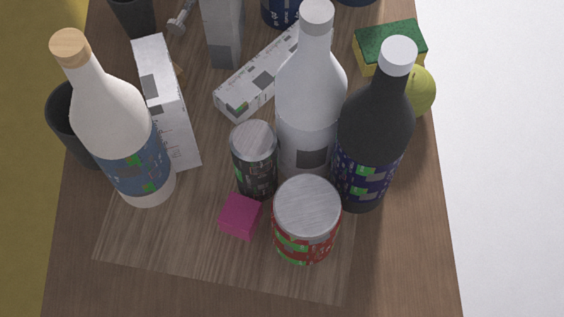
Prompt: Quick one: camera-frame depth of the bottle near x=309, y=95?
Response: 55.1 cm

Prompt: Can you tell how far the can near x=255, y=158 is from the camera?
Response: 60.5 cm

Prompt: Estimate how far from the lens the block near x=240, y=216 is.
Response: 67.3 cm

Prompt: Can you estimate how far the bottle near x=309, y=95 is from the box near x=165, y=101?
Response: 15.4 cm

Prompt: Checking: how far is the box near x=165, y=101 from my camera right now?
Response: 58.9 cm

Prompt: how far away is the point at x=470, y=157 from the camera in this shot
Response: 167.9 cm

